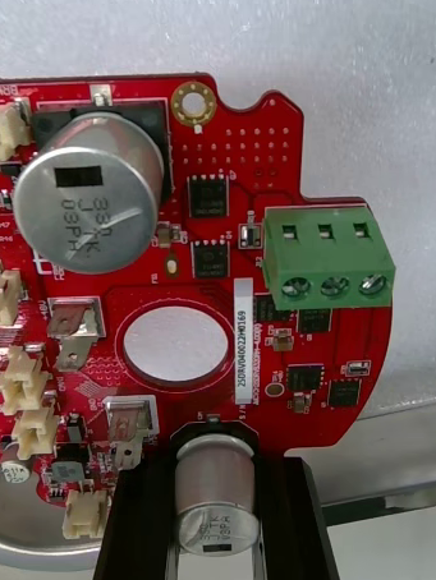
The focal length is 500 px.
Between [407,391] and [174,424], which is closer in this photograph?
[174,424]

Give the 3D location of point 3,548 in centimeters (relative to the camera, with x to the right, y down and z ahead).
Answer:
(-5.8, 7.0, 14.3)

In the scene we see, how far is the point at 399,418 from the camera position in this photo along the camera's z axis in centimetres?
16.2

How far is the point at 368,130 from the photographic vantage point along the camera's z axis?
11.8cm

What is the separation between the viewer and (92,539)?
5.85 inches

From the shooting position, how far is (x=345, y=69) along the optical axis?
4.31 inches

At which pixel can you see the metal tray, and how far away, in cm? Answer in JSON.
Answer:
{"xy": [434, 441], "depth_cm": 15.5}

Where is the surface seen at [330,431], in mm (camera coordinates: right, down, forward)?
(28, 35, 129)

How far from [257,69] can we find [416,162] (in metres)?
0.047

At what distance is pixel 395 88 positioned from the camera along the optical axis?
0.113 meters

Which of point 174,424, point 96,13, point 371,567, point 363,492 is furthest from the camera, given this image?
point 371,567

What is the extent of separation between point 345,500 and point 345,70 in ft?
0.378

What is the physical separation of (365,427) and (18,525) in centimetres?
10.5

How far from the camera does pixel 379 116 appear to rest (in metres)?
0.116

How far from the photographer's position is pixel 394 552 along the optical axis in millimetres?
225

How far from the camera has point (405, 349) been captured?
15.6 cm

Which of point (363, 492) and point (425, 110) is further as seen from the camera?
point (363, 492)

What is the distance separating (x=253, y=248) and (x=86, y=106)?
4.3cm
